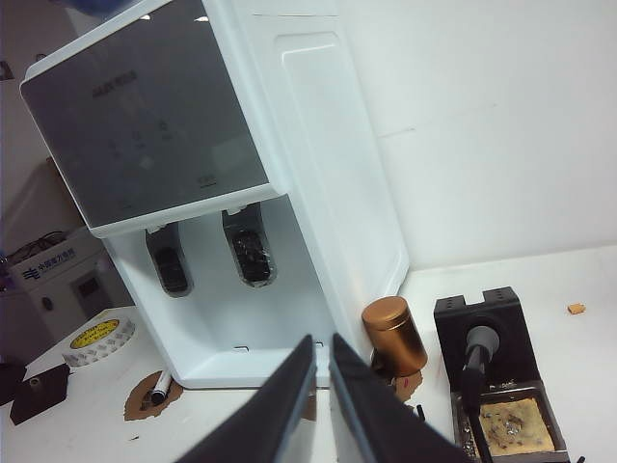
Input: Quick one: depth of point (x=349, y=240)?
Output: 17.5 inches
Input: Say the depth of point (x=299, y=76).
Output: 15.9 inches
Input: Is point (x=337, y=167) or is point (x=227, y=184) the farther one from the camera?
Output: Point (x=337, y=167)
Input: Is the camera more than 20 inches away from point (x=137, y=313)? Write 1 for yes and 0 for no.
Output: 1
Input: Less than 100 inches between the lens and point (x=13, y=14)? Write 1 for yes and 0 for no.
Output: 1
